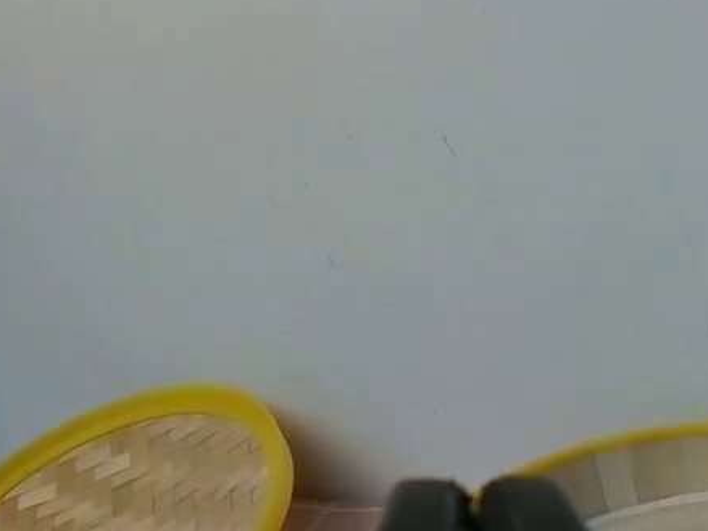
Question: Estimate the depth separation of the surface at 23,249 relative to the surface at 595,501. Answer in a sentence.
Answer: Taking the surface at 595,501 as the reference, the surface at 23,249 is farther away by 242 millimetres.

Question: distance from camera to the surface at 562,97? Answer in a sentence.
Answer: In camera coordinates, the surface at 562,97 has a depth of 728 millimetres.

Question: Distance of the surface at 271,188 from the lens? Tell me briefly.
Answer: The depth of the surface at 271,188 is 862 millimetres.

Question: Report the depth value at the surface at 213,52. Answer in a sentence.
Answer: Judging by eye, the surface at 213,52 is 845 millimetres from the camera.

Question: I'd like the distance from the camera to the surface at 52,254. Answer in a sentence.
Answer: The estimated depth of the surface at 52,254 from the camera is 998 millimetres.

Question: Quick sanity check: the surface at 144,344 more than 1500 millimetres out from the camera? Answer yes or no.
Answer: No

